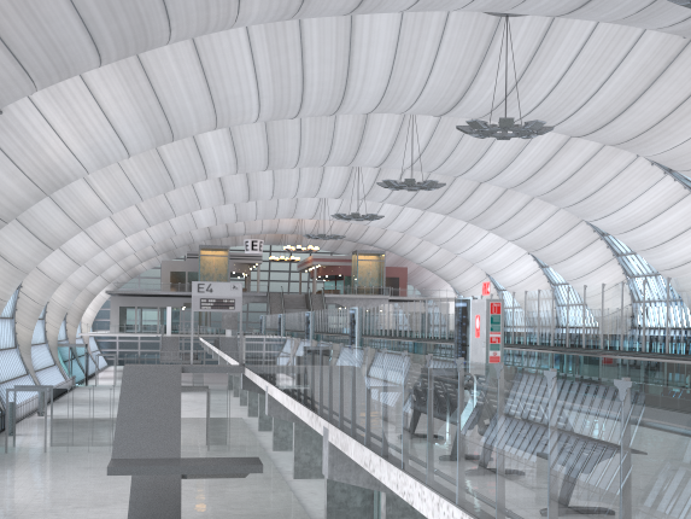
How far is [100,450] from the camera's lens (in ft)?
171

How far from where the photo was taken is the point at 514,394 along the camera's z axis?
6.33 meters

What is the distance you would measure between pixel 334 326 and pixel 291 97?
14244 mm

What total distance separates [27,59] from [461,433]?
989 inches

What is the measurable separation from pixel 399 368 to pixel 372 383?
4.72 feet

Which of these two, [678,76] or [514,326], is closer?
[514,326]

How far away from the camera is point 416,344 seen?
3063 centimetres

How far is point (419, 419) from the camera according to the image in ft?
29.1

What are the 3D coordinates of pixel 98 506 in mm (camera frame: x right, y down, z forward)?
(-8383, 8402, 36724)

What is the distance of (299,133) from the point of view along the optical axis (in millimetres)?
64825

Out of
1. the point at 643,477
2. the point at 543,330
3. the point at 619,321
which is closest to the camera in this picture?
the point at 643,477

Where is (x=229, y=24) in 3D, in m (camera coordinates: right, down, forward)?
(-3.53, -7.21, 33.84)

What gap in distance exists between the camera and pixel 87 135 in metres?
46.4

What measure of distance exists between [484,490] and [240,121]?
4543 cm

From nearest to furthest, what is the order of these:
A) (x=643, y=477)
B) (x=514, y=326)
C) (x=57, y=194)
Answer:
(x=643, y=477), (x=514, y=326), (x=57, y=194)

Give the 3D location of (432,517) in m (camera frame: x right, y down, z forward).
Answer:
(0.69, 2.04, 8.34)

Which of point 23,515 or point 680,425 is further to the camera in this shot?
point 23,515

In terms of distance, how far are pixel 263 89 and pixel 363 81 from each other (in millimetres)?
4464

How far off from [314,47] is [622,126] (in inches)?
646

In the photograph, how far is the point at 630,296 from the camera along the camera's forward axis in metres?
19.6

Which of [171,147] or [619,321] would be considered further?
[171,147]

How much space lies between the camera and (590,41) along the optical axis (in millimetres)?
46184

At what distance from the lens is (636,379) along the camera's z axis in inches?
616
